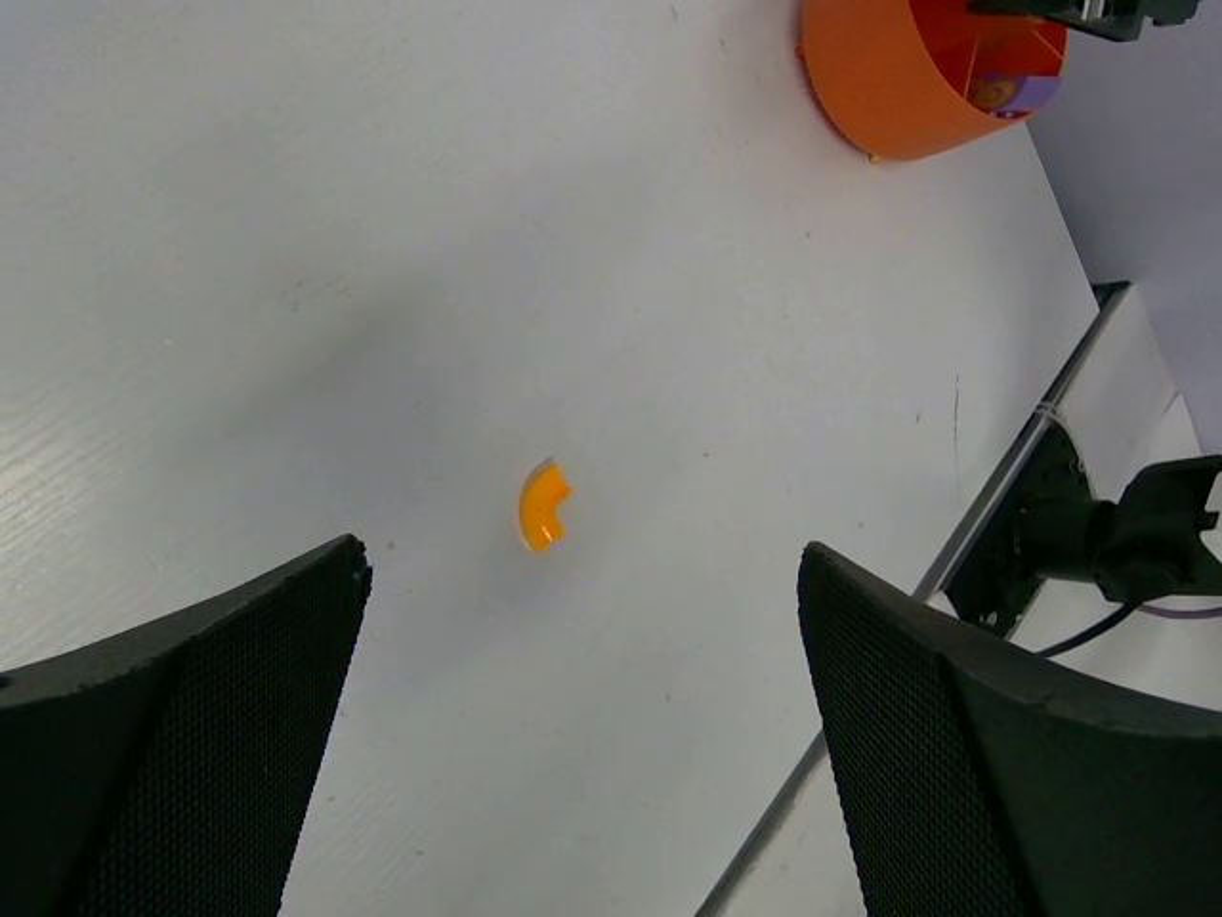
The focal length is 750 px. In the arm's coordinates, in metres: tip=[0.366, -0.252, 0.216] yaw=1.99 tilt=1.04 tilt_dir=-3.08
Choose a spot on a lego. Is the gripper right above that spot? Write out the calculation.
Lego: at (541, 505)
Spot straight below the gripper: (353, 525)
Error right in the picture ≈ 0.089 m
Error up in the picture ≈ 0.010 m
Picture right, in the arm's axes = (cos(yaw), sin(yaw)) = (cos(1.99), sin(1.99)) = (-0.407, 0.913)
Picture up, in the arm's axes = (-sin(yaw), cos(yaw)) = (-0.913, -0.407)
Move = error right × picture right + error up × picture up = 0.089 × (-0.407, 0.913) + 0.010 × (-0.913, -0.407) = (-0.045, 0.077) m
Goal = tip + move = (0.366, -0.252) + (-0.045, 0.077) = (0.321, -0.175) m
Length of the move = √((-0.045)² + 0.077²) = 0.089 m
Lined up (within 0.02 m)? 0.089 ≥ 0.02, so no
